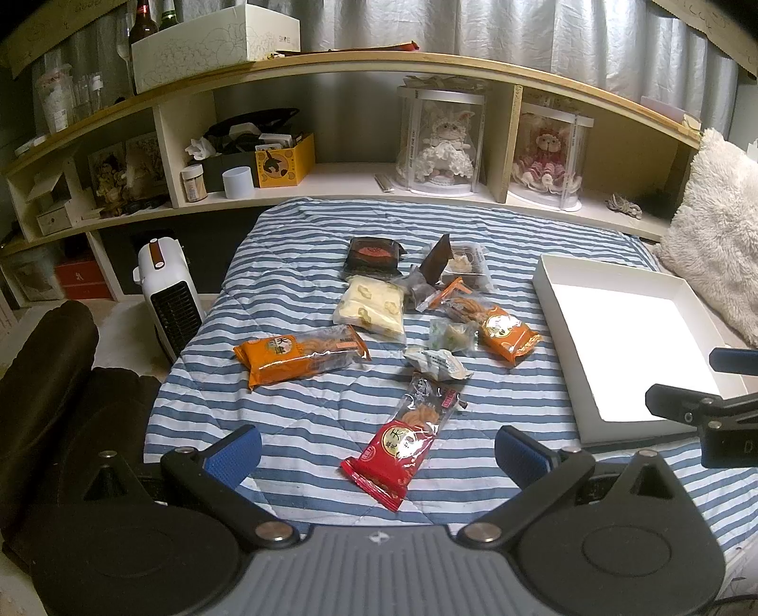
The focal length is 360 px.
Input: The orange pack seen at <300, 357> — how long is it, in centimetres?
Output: ~12.7 cm
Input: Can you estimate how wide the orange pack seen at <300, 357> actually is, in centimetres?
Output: ~4.8 cm
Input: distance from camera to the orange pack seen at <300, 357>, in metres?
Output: ~0.345 m
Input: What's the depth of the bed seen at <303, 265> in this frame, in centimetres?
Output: ~49.2 cm
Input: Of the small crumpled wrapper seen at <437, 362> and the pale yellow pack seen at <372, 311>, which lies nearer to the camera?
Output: The small crumpled wrapper
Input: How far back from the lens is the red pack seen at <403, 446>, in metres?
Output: ~0.292 m
